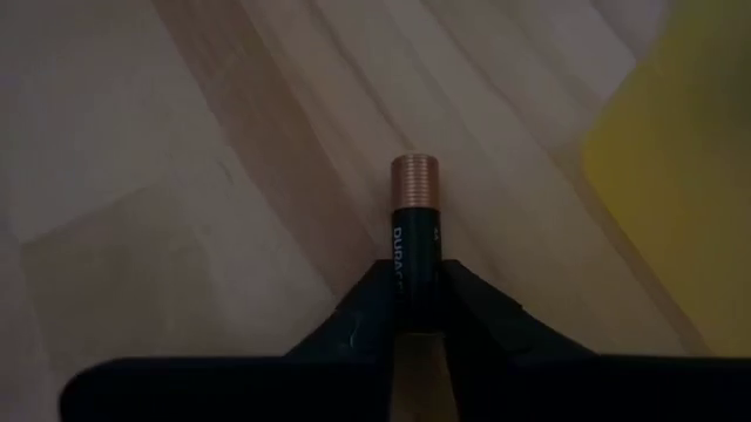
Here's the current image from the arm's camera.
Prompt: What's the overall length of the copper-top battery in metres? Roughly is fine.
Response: 0.05

